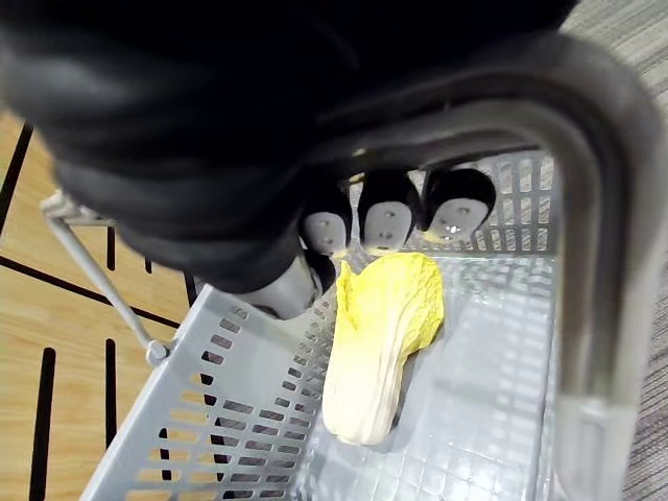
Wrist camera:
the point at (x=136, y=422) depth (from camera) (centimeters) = 20
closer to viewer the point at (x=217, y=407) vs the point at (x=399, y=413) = point at (x=217, y=407)
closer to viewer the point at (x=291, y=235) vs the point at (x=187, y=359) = point at (x=291, y=235)
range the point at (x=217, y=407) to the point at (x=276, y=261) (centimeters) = 21
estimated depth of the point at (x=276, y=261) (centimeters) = 8
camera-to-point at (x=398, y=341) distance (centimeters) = 29
